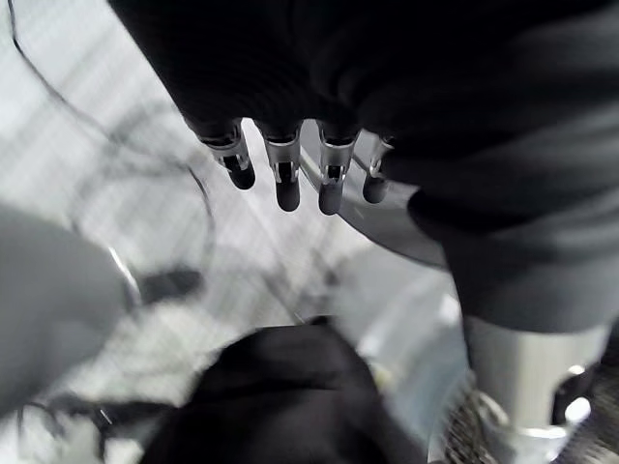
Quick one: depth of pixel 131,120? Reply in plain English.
From where the picture was taken, pixel 131,120 is about 20.0 in away.

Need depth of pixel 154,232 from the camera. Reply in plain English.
The distance between the lens and pixel 154,232 is 19.9 in.

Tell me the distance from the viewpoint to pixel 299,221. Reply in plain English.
The distance from the camera to pixel 299,221 is 23.4 in.

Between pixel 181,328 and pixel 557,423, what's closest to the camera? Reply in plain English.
Comparing pixel 181,328 and pixel 557,423, the smaller distance from the camera belongs to pixel 557,423.

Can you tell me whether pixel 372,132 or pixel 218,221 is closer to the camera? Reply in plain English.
Of pixel 218,221 and pixel 372,132, the one nearer the lens is pixel 372,132.

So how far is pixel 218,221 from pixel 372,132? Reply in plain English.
Pixel 218,221 and pixel 372,132 sit about 20.7 in from each other.

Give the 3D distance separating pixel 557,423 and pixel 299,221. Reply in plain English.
The direct distance between pixel 557,423 and pixel 299,221 works out to 21.3 in.

